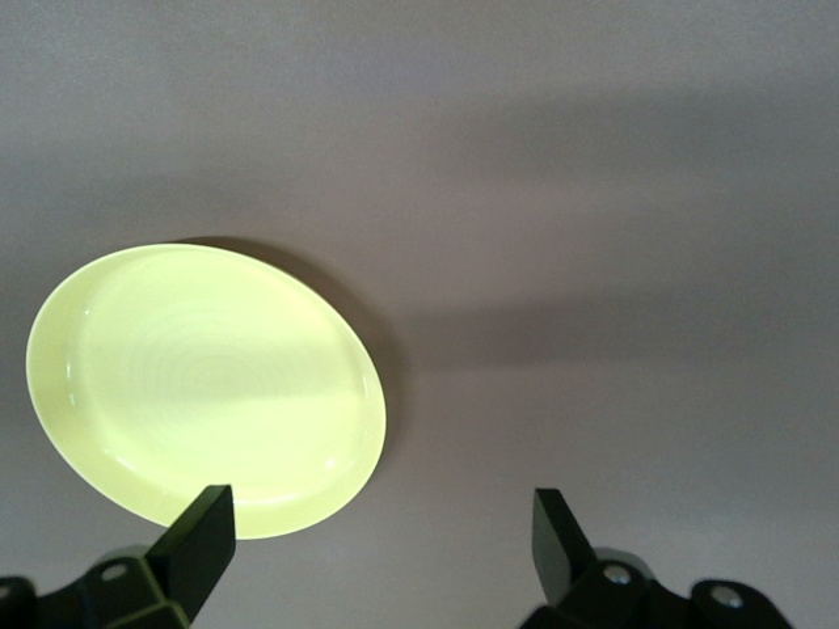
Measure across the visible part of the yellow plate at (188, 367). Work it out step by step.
True span ~ 18.6 cm
Edge pixels: (27, 358), (385, 420)
Span in the image = sqrt((385 - 27)**2 + (420 - 358)**2) = 363 px
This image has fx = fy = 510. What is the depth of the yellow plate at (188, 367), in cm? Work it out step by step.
Distance from the camera = focal length * true span / span in the image = 510 * 18.6 / 363 = 26.1 cm
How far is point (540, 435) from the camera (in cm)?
29.0
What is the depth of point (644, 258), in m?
0.25
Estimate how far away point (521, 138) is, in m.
0.22
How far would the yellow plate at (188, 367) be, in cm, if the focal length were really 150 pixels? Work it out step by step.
Distance from the camera = focal length * true span / span in the image = 150 * 18.6 / 363 = 7.7 cm
